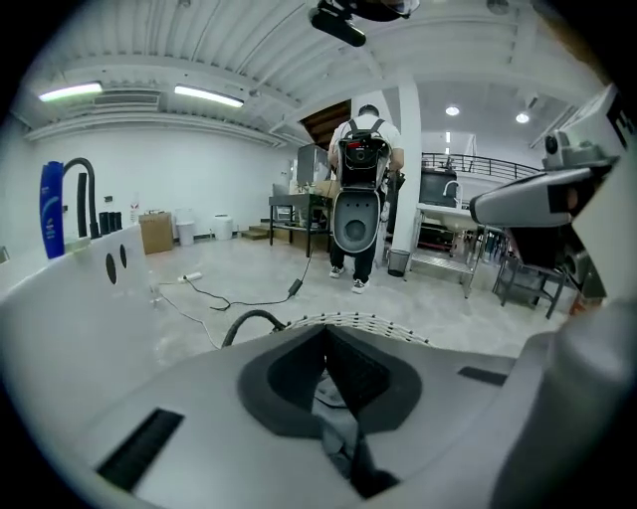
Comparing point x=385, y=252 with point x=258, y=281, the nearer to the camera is point x=258, y=281.
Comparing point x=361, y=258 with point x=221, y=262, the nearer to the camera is point x=361, y=258.
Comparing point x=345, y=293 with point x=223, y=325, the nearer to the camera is point x=223, y=325.
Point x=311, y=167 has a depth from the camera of 2.65 m.
